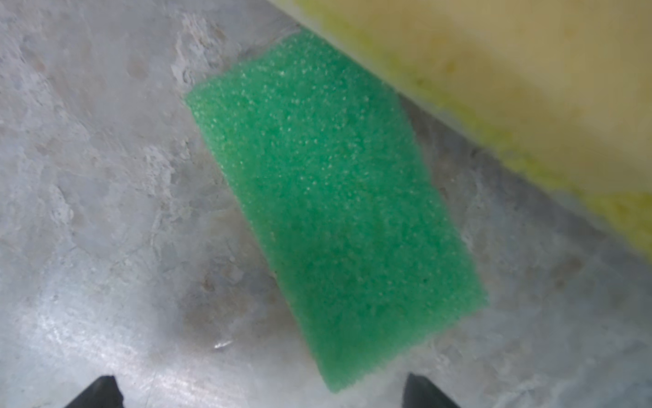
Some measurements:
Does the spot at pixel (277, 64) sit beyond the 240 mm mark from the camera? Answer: No
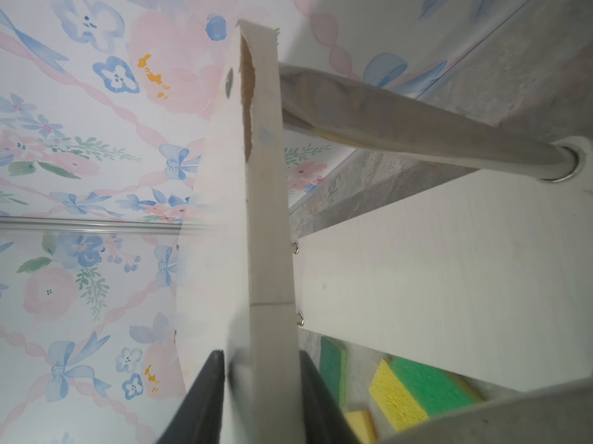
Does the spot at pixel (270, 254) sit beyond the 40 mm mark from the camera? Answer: Yes
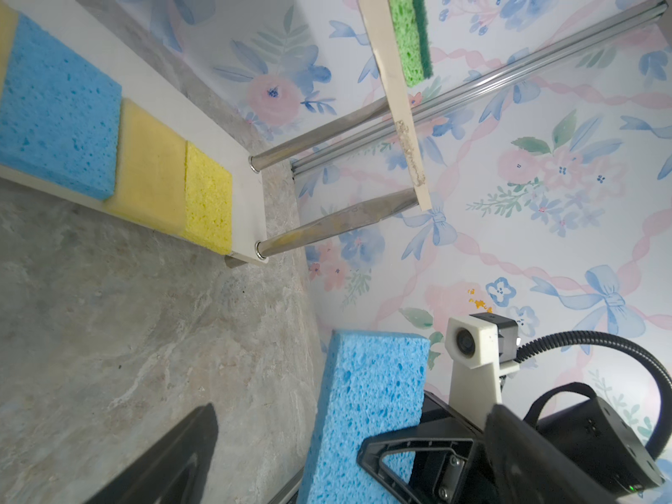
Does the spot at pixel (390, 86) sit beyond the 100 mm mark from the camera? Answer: Yes
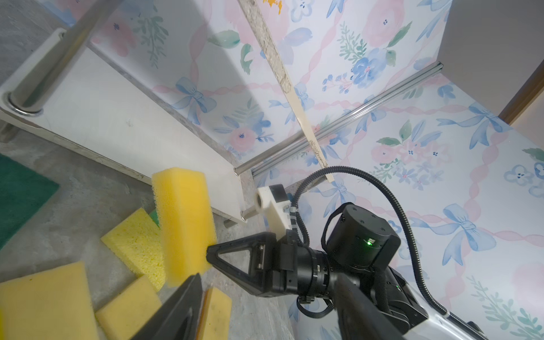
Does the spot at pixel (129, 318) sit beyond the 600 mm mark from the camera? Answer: No
